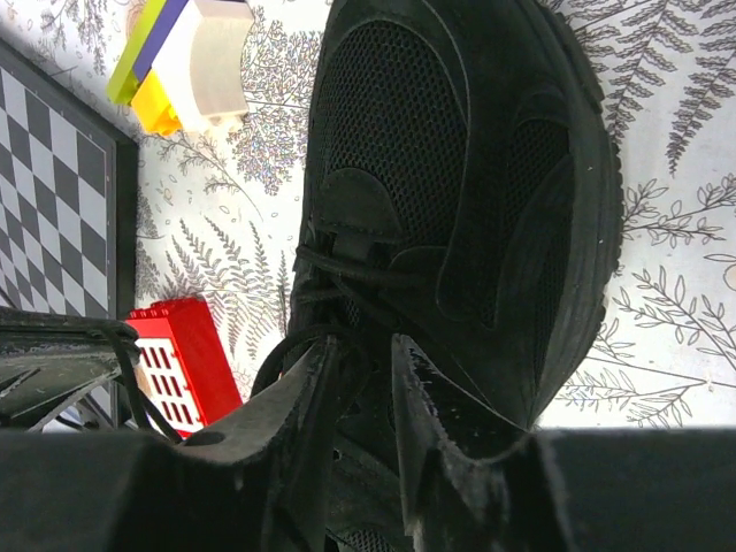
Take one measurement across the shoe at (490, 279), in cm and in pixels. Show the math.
Actual span ~ 10.2 cm
Endpoints: (297, 260), (602, 291)
Span in pixels = sqrt((602 - 297)**2 + (291 - 260)**2) = 307 px
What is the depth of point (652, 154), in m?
0.158
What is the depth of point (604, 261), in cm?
16.3
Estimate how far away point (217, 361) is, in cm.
35.1
